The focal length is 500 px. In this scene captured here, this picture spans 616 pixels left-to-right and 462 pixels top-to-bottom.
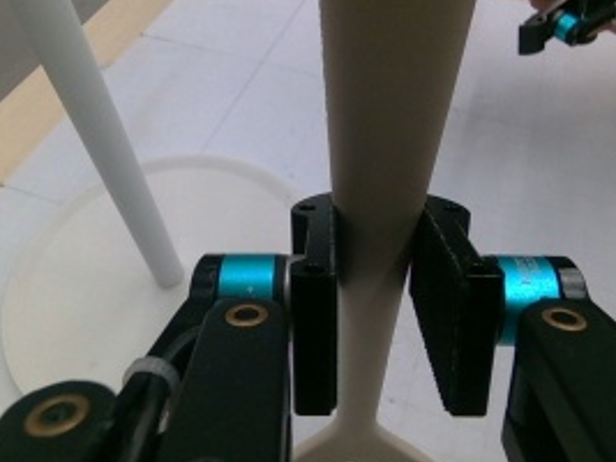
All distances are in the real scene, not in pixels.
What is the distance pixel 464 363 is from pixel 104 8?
1.918ft

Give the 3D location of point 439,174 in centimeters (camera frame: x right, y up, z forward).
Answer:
(10.4, 4.5, 39.1)

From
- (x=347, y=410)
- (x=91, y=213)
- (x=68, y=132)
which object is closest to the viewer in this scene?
(x=347, y=410)

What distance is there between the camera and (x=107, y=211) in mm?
358

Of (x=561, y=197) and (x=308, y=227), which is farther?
(x=561, y=197)

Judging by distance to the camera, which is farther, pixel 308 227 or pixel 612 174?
pixel 612 174

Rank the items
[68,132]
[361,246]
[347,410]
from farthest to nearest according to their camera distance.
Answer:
[68,132]
[347,410]
[361,246]

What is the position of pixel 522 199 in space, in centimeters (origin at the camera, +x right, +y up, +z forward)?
(16.5, 2.4, 37.7)

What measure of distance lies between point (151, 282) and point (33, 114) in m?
0.237

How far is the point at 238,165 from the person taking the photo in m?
0.382

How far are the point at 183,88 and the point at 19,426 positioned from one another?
0.431m

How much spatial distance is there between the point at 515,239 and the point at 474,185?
54 millimetres

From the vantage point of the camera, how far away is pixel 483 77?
1.494 ft

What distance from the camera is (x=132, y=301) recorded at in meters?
0.319

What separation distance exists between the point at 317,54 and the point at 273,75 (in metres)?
0.051

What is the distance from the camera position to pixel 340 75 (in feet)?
0.237

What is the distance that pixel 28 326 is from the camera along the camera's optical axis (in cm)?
30.9

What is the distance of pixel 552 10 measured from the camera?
11.06 inches

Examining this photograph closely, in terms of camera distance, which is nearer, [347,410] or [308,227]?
[308,227]

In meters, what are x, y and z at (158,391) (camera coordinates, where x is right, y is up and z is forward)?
(-0.018, -0.020, 0.063)

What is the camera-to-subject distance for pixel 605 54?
475 mm

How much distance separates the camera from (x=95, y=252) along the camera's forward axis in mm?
339
